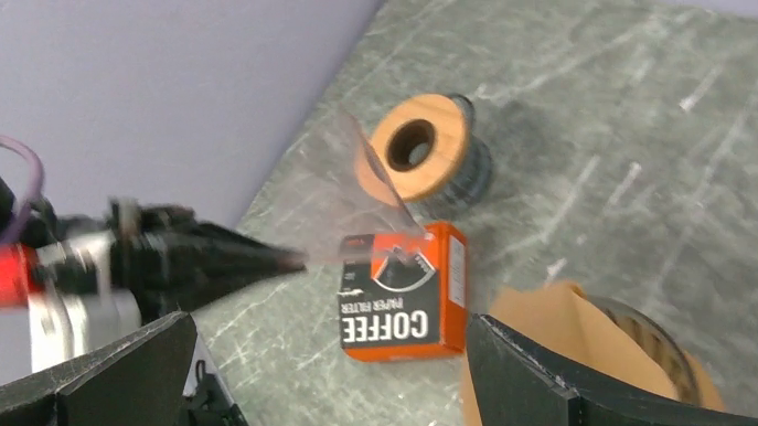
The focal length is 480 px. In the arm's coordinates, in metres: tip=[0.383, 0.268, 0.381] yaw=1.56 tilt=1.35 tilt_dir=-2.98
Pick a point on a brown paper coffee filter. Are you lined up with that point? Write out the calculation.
Brown paper coffee filter: at (607, 337)
Where the gripper would land if lowered vertically: (608, 421)
Gap right in the image ≈ 0.050 m
Gap up in the image ≈ 0.021 m
Image right, in the arm's axes = (cos(yaw), sin(yaw)) = (cos(1.56), sin(1.56)) = (0.011, 1.000)
Image up, in the arm's axes = (-sin(yaw), cos(yaw)) = (-1.000, 0.011)
Move = gap right · image right + gap up · image up = 0.050 · (0.011, 1.000) + 0.021 · (-1.000, 0.011) = (-0.020, 0.050) m
Goal = tip + move = (0.383, 0.268) + (-0.020, 0.050) = (0.363, 0.318) m
Distance to move = √((-0.020)² + 0.050²) = 0.054 m
Lined up (within 0.02 m)? 0.054 ≥ 0.02, so no
